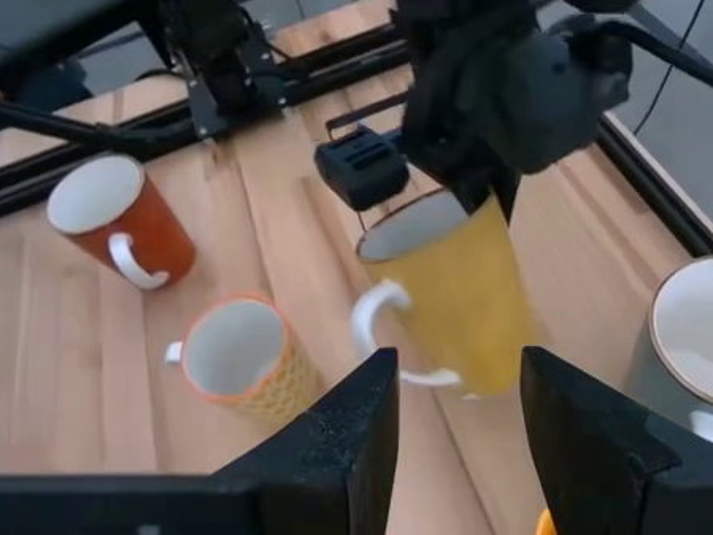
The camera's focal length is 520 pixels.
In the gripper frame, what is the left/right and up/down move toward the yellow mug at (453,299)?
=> Move 0.4 in to the right and 2.3 in down.
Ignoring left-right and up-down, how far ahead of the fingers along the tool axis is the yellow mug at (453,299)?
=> 6.8 in in the pointing direction.
